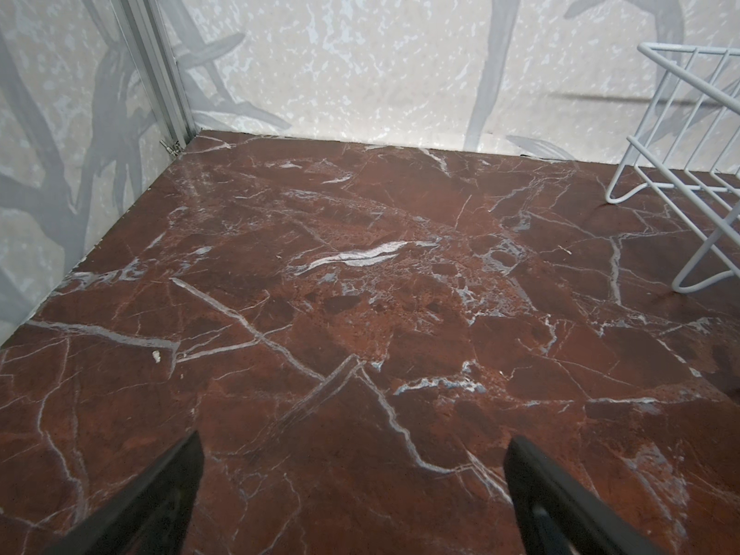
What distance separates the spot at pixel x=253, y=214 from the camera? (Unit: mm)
282
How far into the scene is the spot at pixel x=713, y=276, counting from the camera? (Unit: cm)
24.7
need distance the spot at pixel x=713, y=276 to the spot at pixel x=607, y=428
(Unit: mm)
160
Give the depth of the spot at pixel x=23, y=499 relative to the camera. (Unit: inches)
5.4
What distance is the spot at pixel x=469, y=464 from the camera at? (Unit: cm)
16.5
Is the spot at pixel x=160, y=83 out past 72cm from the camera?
No
